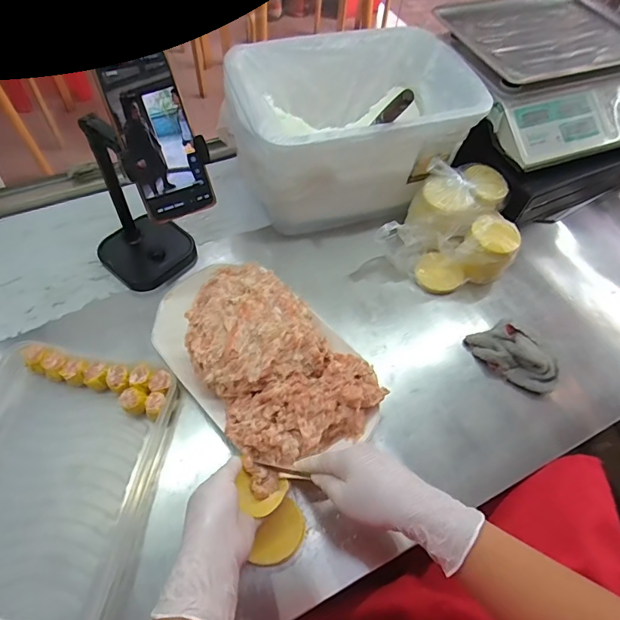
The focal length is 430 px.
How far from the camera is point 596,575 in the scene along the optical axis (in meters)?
0.43

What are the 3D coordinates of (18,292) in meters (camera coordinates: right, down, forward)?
(-0.431, -0.026, 0.635)

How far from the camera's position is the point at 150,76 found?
43.9cm

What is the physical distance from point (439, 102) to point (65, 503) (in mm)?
778

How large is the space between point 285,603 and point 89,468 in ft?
0.99

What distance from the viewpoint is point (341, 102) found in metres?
0.78

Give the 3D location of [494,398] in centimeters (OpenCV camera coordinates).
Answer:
(26.1, 12.5, 60.7)

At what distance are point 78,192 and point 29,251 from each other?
14.4 cm

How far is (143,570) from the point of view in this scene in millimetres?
458

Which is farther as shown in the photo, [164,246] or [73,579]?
[164,246]

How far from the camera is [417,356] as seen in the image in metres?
0.62

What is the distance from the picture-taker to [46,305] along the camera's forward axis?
0.63 meters

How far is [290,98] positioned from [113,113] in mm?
385

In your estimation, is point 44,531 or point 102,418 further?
point 102,418

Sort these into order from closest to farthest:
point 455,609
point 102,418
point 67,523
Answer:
point 455,609 < point 67,523 < point 102,418

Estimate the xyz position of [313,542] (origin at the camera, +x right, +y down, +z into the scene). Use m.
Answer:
(0.005, 0.322, 0.595)

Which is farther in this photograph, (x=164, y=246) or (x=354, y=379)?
(x=164, y=246)

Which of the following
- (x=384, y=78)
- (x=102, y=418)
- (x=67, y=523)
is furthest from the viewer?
(x=384, y=78)

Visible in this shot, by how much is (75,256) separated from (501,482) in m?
0.70

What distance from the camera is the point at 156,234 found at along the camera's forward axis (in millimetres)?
698

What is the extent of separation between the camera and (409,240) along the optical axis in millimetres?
656

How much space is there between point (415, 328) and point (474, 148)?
31.3 centimetres

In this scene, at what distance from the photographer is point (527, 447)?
0.59 metres
